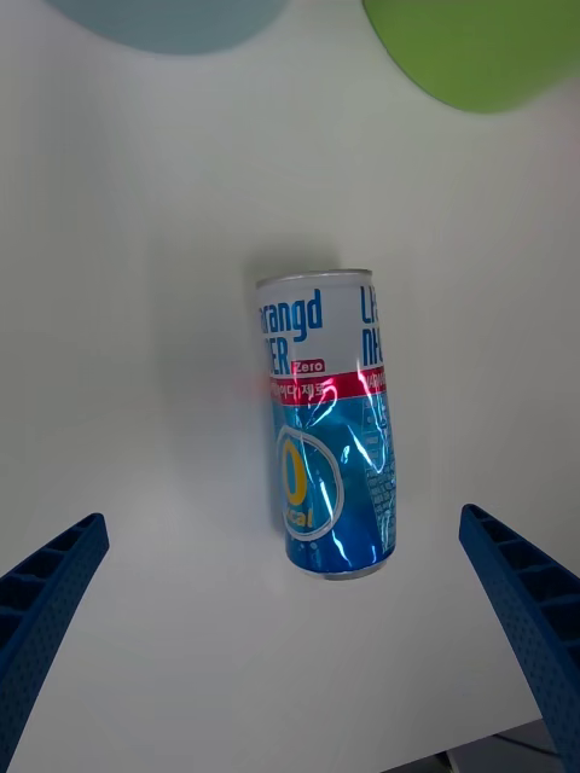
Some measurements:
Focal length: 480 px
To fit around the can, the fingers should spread 51 mm.
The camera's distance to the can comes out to 199 mm.
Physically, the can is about 129 mm in length.
